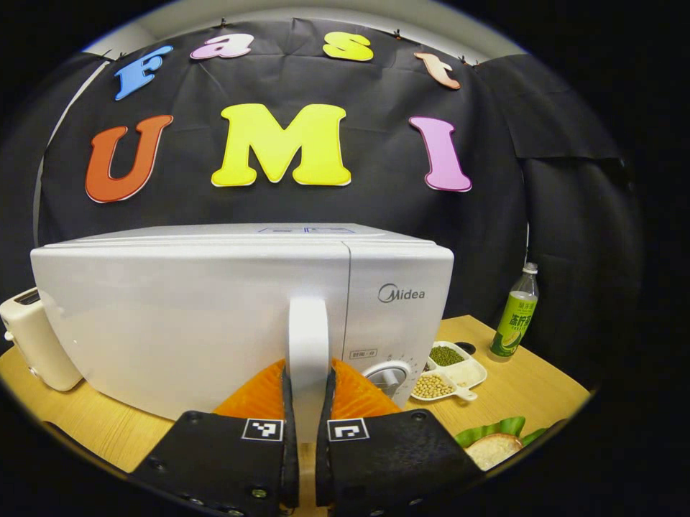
Input: Depth-wise, which is further back, the door handle at (x=307, y=337) or the surface at (x=445, y=138)? Tell me briefly.
Output: The surface at (x=445, y=138) sits farther back.
Input: Depth estimate for the surface at (x=420, y=255), please. Tell me briefly.
Output: That's 14.3 cm.
Input: Check whether the distance from the camera to the surface at (x=344, y=310) exceeds 9 cm.
Output: yes
Input: At what distance from the camera does the surface at (x=262, y=220) appear? Tell me briefly.
Output: Approximately 51.0 cm.
Input: Could you work out the distance between the door handle at (x=307, y=337) and the surface at (x=417, y=141)? Tell me briefly.
Output: Around 68.5 cm, point to point.
Input: Could you check if the surface at (x=265, y=421) is closer to the camera than 3 cm?
Output: no
Input: how far the surface at (x=445, y=138) from the surface at (x=420, y=255)
Tell me briefly.
Output: Roughly 68.7 cm.
Input: Looking at this photo, what's the depth of the surface at (x=417, y=141)? Tell me briefly.
Output: That's 57.7 cm.
